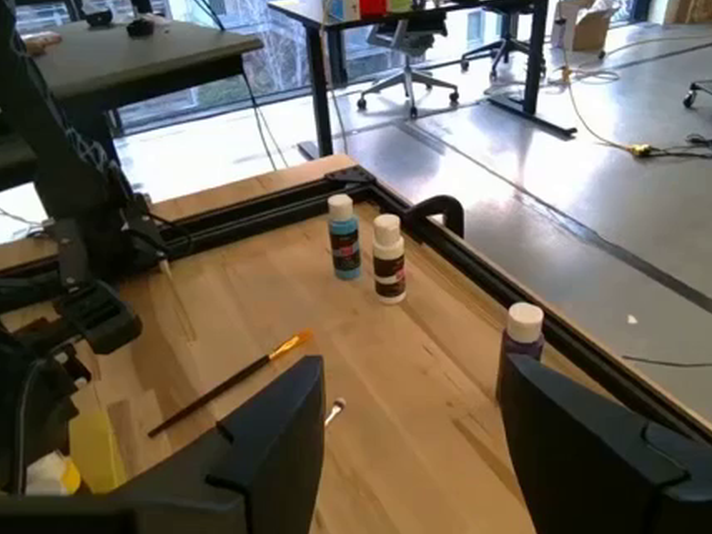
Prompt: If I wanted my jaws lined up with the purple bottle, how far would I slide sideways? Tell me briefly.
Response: Estimate: 0.110m to the right.

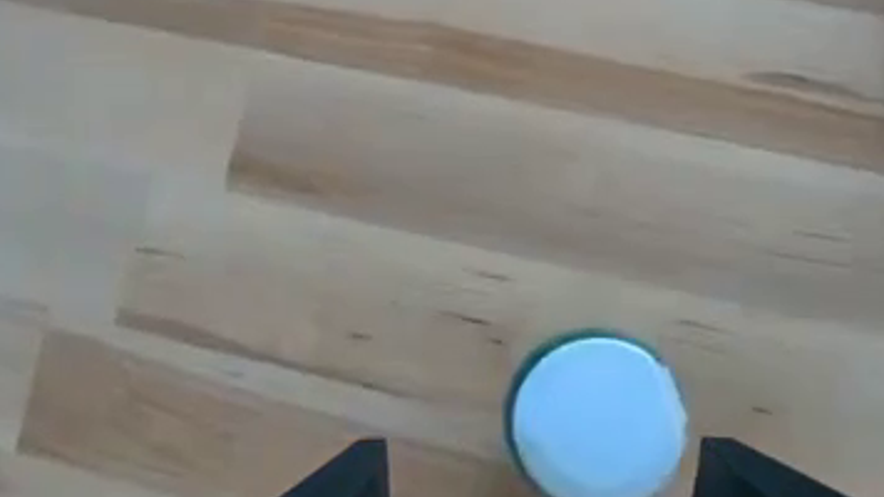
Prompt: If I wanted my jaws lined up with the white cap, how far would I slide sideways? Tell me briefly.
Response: Estimate: 0.008m to the right.

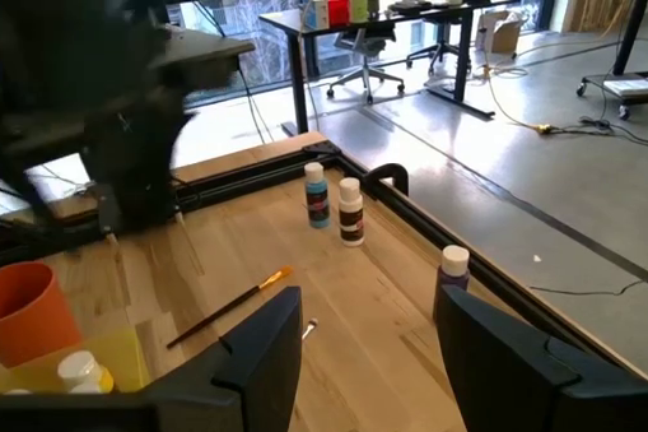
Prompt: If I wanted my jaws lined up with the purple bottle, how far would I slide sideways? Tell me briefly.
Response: Estimate: 0.110m to the right.

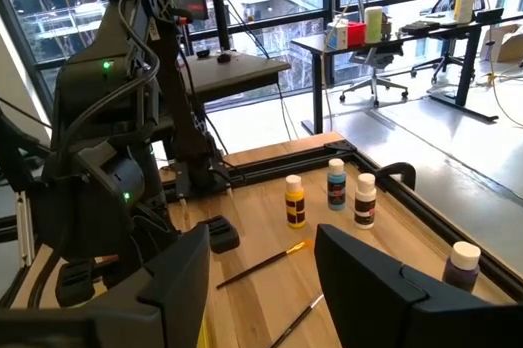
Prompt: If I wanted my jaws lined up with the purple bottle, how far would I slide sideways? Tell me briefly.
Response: Estimate: 0.254m to the right.

